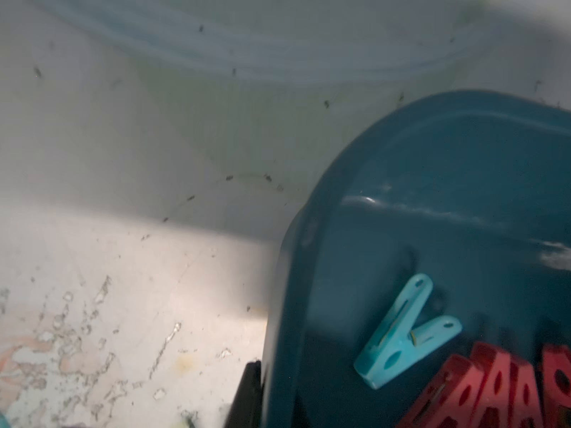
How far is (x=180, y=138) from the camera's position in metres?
0.12

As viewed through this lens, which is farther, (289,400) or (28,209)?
(28,209)

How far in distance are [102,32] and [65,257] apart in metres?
0.10

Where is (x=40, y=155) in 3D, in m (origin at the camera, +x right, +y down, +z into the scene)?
(-0.108, -0.024, 0.098)

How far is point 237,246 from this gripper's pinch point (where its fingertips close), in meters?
0.06

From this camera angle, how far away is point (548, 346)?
0.16 meters

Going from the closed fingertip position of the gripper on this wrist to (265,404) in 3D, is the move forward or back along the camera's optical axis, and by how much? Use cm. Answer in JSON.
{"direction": "back", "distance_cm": 3.0}

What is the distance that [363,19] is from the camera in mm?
131

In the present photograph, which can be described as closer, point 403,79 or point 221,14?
point 221,14

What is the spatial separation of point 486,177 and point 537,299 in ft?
0.31

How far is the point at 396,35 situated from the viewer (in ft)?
0.46

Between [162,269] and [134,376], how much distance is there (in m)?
0.07

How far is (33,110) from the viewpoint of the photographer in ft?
0.31

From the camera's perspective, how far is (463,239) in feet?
0.48

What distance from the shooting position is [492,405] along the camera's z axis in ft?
0.47

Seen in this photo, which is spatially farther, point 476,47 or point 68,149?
point 476,47

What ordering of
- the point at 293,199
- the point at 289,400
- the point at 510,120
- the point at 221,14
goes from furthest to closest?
the point at 293,199, the point at 221,14, the point at 510,120, the point at 289,400

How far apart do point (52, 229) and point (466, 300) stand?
0.22 m

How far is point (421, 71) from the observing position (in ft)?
0.49

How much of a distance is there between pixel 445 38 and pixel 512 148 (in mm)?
87

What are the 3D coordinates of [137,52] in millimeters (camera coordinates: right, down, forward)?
(-65, -65, 102)

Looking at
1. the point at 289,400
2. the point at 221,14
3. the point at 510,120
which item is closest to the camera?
the point at 289,400

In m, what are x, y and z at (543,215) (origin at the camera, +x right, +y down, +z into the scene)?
(0.141, 0.001, 0.145)

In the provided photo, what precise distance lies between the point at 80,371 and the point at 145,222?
0.309ft

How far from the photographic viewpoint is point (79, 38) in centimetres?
9.5

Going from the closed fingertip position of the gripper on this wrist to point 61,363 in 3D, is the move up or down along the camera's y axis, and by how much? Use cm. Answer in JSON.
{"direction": "down", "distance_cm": 2.4}

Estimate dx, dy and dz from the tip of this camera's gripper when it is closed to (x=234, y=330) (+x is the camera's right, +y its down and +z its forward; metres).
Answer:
(-0.026, 0.017, 0.060)
